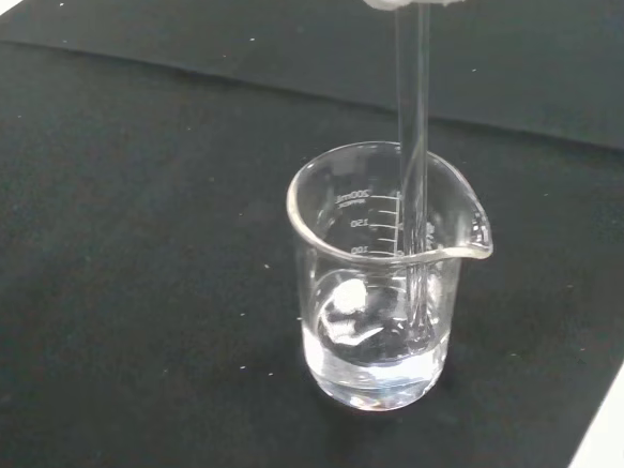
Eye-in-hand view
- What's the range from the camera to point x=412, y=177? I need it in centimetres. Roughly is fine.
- That's 26 cm.
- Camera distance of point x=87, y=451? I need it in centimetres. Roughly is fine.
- Roughly 28 cm.
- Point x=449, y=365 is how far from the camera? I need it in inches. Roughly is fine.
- It's roughly 12 in from the lens.
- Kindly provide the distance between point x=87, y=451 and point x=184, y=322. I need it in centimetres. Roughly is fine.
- My estimate is 7 cm.
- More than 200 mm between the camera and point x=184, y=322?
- Yes
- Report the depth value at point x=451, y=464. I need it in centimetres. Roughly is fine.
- The depth is 26 cm.
